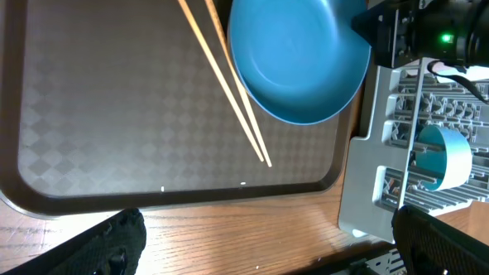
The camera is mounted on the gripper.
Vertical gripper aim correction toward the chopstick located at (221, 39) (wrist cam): up
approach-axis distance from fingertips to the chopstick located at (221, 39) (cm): 25.1
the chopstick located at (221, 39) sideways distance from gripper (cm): left 5.2
